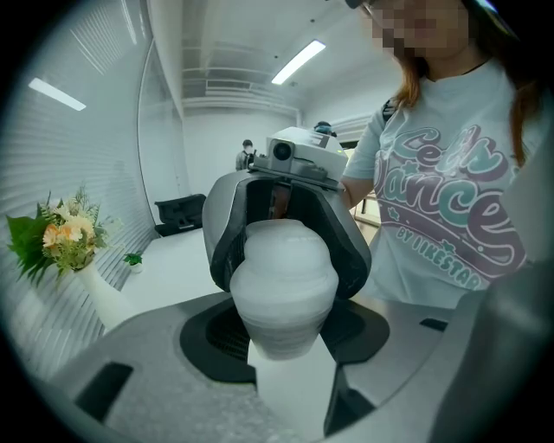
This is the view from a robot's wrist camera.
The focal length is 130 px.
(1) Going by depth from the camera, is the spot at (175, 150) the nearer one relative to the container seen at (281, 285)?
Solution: No
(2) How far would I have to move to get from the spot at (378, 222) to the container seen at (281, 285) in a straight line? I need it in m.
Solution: I'd say 2.975m.
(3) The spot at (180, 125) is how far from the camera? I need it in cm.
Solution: It's about 173.9cm away.
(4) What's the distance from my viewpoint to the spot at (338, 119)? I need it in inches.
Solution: About 82.5in from the camera.
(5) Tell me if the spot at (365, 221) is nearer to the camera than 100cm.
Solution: No
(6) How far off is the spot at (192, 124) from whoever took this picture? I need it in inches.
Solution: 80.9in or so.
